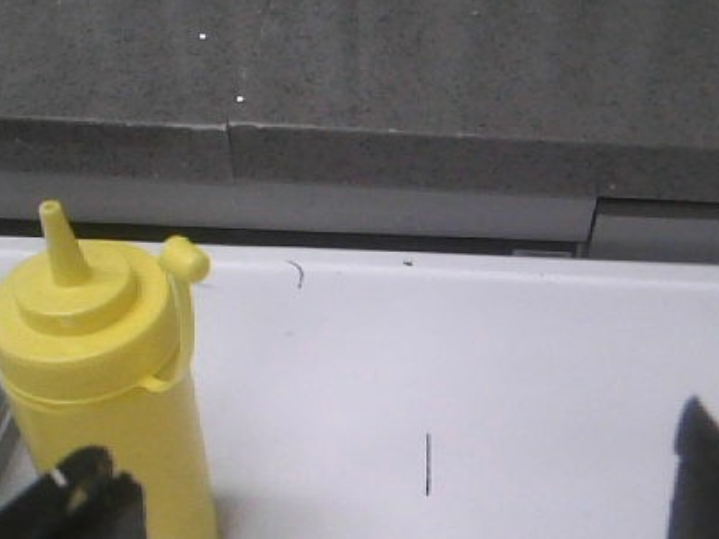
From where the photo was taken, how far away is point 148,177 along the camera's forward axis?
531 millimetres

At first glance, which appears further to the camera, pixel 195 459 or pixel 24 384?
pixel 195 459

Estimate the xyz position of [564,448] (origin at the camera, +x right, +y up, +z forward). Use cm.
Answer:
(10.5, -9.2, 44.9)

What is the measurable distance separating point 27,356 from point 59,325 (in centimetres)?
1.3

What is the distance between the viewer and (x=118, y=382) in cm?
28.4

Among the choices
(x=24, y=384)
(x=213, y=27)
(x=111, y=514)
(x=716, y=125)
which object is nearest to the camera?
(x=111, y=514)

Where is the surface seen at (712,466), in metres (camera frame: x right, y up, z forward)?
(0.040, -0.022, 0.099)

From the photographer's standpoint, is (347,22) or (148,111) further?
(347,22)

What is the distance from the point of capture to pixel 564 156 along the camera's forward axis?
50.0 cm

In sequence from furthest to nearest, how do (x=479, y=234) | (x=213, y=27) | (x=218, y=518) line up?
(x=213, y=27) > (x=479, y=234) > (x=218, y=518)

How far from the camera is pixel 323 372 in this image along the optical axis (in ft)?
1.598

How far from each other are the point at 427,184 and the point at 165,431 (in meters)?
0.257

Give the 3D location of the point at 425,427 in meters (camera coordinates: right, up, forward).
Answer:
(0.035, -0.082, 0.459)

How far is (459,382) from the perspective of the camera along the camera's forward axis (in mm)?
482

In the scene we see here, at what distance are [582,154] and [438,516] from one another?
0.720ft

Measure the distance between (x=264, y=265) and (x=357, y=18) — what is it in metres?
0.188

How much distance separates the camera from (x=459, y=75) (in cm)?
54.8

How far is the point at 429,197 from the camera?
53.8 centimetres

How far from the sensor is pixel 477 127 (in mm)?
504

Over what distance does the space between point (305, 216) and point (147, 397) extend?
10.84 inches

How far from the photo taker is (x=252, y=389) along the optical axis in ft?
1.565

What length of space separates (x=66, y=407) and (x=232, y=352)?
8.48 inches

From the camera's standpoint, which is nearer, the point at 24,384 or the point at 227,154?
the point at 24,384
